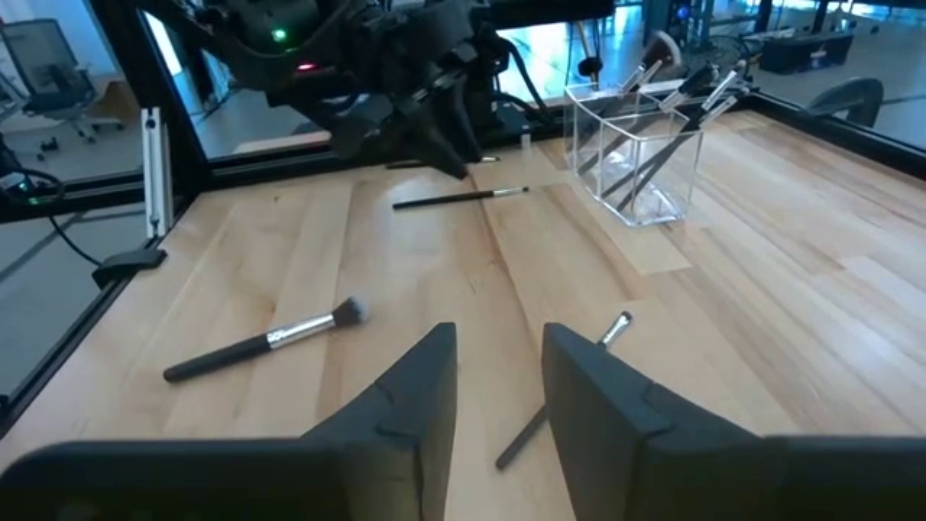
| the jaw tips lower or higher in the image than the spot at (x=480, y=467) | higher |
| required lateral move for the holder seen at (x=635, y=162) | right |
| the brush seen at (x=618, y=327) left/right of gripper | right |
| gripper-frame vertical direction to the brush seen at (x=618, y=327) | down |
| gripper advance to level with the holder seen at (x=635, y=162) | 296 mm |
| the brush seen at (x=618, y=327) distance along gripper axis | 173 mm |
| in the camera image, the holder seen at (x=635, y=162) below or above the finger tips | above |
